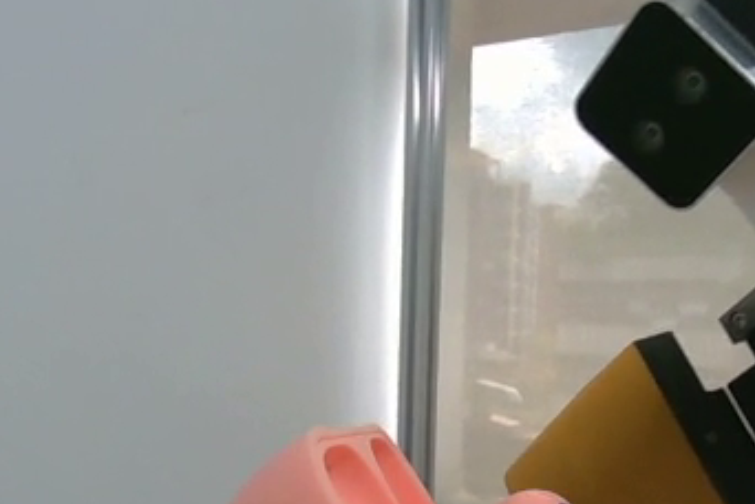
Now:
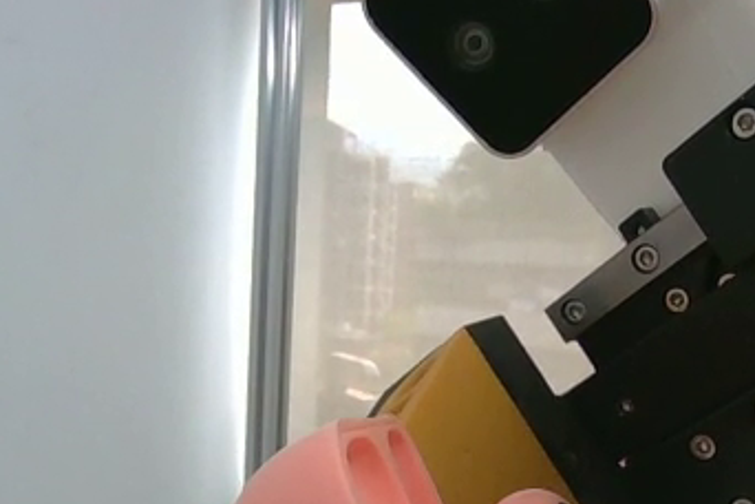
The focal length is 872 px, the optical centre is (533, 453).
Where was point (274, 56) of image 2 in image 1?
[419, 96]
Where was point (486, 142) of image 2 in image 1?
moved
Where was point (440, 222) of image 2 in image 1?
[580, 246]
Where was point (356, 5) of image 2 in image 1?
[496, 40]
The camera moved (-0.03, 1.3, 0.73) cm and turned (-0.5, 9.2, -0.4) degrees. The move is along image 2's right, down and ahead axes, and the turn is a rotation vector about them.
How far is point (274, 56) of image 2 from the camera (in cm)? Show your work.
In image 1: (419, 96)
Lens distortion: small
Corrected for the turn = (419, 96) rotated by (0.5, -9.2, 0.4) degrees = (274, 73)
Parallax in y = 73 - 56 = 17 px
Pixels from centre = 73 - 453 = -380 px
Depth = (focal length * move down - pixels from centre * move ahead) / parallax = (872 * 1.3 - (-380) * 0.73) / 17 = (1133.6 - (-277.4)) / 17 = 1411 / 17 = 83.0 cm
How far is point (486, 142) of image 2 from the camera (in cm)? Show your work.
In image 1: it moved, so can't triangulate
Depth: about 16.8 cm
